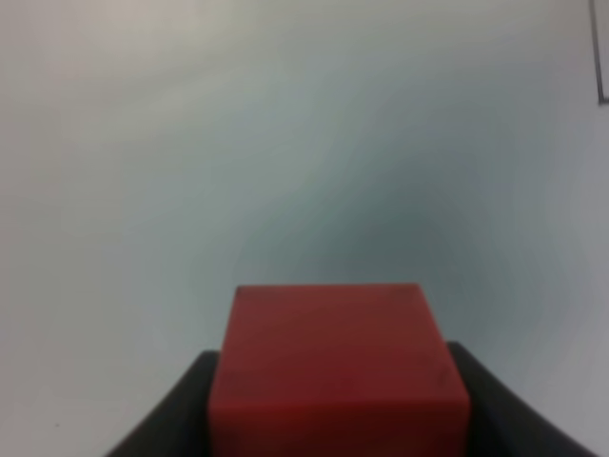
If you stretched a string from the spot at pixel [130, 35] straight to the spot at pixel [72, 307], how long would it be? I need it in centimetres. 13.3
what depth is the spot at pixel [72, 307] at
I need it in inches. 11.4
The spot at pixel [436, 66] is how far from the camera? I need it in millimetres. 268
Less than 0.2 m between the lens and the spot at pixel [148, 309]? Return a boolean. False
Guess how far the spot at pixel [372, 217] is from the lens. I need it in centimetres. 28.7
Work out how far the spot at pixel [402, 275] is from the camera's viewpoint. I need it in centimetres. 29.8
